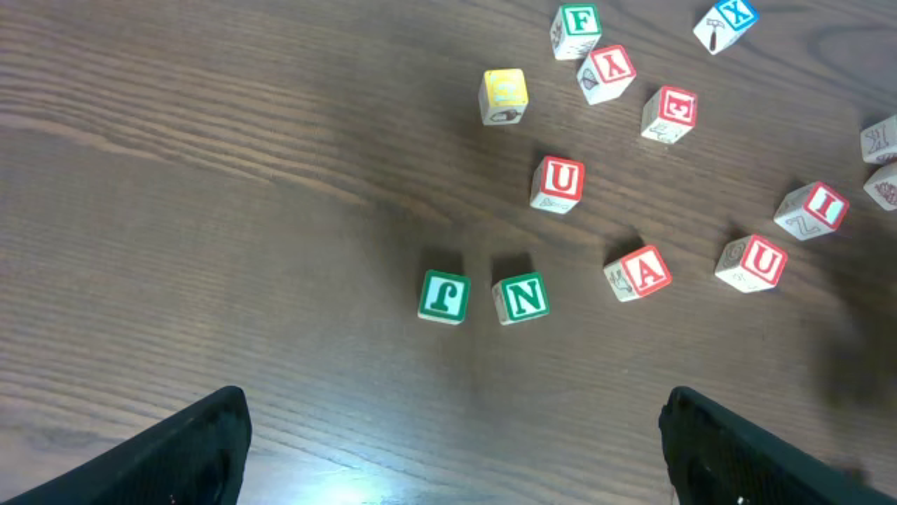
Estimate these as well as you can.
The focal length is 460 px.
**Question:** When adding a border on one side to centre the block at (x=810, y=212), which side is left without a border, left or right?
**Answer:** Left.

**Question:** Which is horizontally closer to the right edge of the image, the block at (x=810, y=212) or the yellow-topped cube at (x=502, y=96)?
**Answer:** The block.

